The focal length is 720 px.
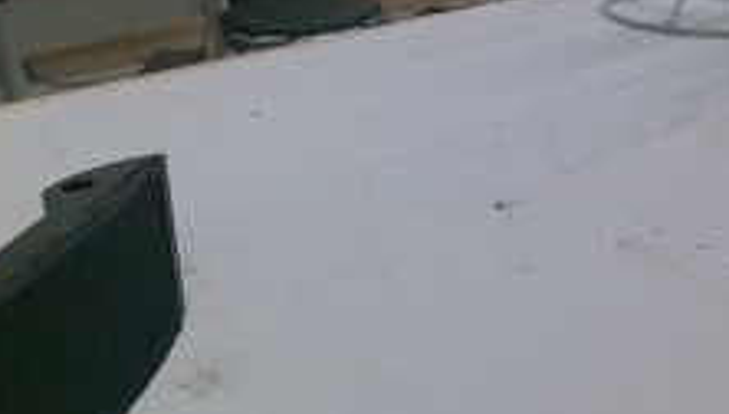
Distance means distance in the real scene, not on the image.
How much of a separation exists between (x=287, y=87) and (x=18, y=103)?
0.472 ft

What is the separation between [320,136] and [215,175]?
56 millimetres

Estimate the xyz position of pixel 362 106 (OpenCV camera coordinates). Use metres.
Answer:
(0.000, -0.053, 0.377)

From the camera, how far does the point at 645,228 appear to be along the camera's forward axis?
25.3cm

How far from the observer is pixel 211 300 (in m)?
0.235

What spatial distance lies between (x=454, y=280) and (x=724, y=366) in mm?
84

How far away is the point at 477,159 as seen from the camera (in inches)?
12.32

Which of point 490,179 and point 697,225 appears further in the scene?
point 490,179

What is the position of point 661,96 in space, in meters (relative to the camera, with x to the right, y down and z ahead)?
(0.161, -0.059, 0.367)

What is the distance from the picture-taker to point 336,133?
0.349 m

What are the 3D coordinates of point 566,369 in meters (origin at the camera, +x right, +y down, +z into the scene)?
(0.056, 0.045, 0.195)

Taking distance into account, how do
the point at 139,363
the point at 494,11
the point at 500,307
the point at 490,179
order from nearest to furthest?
the point at 139,363
the point at 500,307
the point at 490,179
the point at 494,11

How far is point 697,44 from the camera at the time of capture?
447mm

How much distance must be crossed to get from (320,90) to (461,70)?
8.5cm

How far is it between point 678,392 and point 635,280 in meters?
0.050

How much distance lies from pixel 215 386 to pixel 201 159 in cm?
15.0

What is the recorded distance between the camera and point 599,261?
238mm

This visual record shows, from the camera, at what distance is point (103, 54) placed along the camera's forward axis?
2.388 metres

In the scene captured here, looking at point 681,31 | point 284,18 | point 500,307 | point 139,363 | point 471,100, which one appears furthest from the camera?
point 284,18

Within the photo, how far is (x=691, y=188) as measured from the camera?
27.7 centimetres

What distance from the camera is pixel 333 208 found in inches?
11.10

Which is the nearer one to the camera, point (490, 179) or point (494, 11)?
point (490, 179)

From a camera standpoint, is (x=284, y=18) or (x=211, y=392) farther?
(x=284, y=18)
